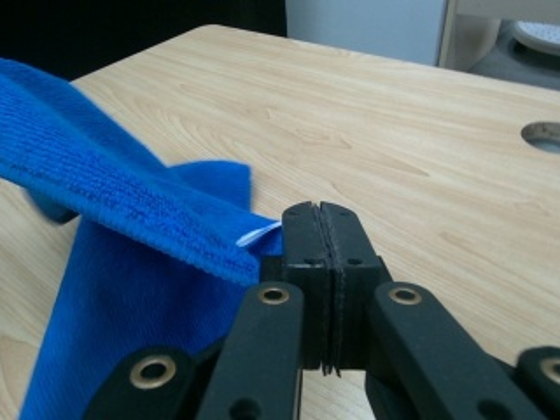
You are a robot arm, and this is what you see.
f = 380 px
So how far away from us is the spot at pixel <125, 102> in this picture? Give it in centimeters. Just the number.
45.9
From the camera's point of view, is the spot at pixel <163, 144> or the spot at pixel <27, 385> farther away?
spot at pixel <163, 144>
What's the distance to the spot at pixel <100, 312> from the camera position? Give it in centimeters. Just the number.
22.3
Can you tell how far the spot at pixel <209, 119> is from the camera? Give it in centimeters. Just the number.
40.5
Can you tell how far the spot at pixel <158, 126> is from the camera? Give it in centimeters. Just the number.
40.7
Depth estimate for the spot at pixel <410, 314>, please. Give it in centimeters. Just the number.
6.4
